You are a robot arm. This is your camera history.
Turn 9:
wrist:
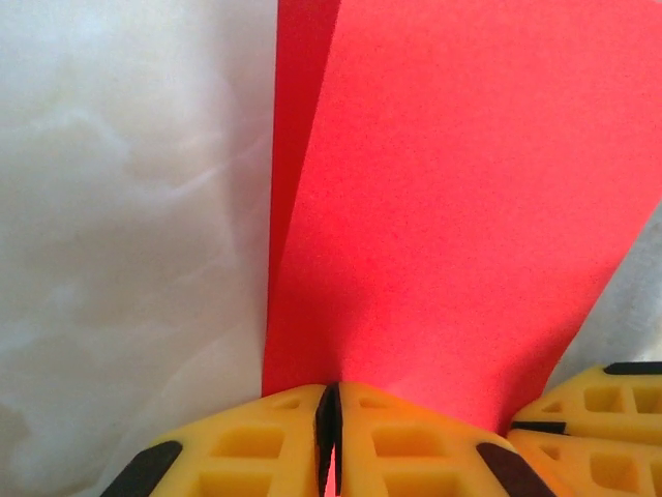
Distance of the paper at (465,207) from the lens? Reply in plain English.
I'd estimate 8.3 cm.
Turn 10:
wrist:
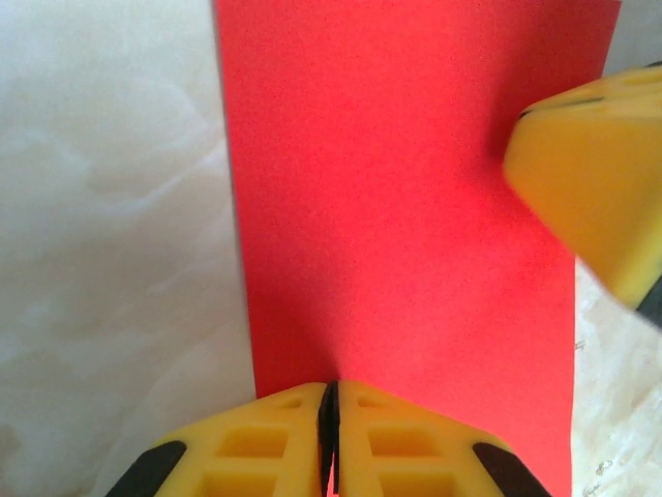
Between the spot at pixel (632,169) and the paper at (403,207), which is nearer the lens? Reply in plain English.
The spot at pixel (632,169).
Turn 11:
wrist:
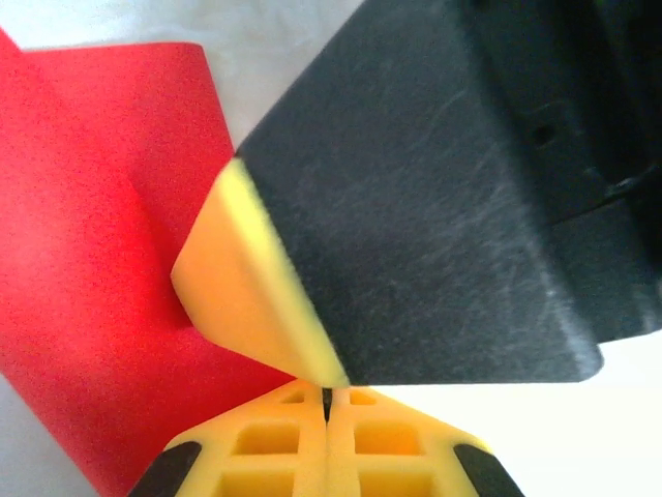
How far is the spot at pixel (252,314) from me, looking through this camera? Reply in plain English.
That's 6.2 cm.
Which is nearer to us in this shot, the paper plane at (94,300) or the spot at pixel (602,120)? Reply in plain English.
I'd say the spot at pixel (602,120).
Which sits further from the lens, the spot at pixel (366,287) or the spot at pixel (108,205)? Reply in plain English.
The spot at pixel (108,205) is further away.
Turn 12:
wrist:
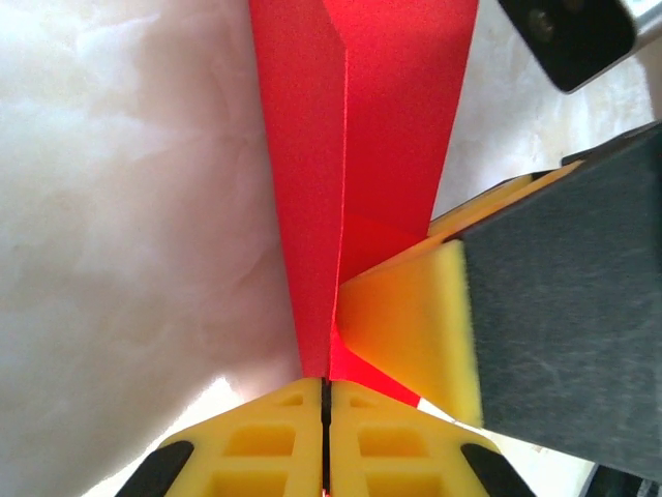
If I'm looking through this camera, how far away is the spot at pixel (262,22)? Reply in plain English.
Around 9.8 cm.
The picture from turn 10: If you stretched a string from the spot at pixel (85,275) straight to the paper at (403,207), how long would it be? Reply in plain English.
Just about 6.4 cm.
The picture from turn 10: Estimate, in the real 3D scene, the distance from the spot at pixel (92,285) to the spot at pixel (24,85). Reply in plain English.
Just about 3.1 cm.
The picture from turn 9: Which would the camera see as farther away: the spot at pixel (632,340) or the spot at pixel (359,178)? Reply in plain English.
The spot at pixel (632,340) is farther.
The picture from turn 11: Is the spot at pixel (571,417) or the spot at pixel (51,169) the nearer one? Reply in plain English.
The spot at pixel (51,169), I think.
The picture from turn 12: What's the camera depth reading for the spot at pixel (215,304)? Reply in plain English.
Somewhere near 10.7 cm.
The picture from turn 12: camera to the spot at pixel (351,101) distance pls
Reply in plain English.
Around 12.7 cm.
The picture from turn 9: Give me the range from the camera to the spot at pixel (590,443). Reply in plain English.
The spot at pixel (590,443) sits about 11.3 cm away.
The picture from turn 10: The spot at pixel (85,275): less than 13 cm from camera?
yes
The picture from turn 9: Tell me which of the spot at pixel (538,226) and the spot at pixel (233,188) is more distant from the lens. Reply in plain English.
The spot at pixel (538,226), I'd say.
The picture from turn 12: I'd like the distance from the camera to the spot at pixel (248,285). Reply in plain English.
Around 11.3 cm.
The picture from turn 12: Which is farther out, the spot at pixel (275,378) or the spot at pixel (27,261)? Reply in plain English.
The spot at pixel (275,378) sits farther back.
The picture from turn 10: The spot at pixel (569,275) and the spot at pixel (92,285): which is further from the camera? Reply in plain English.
I'd go with the spot at pixel (569,275).
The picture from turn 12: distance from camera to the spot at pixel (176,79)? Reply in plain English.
It's 9.9 cm away.
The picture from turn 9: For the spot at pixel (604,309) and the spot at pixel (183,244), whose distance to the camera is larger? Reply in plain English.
The spot at pixel (604,309), it's more distant.
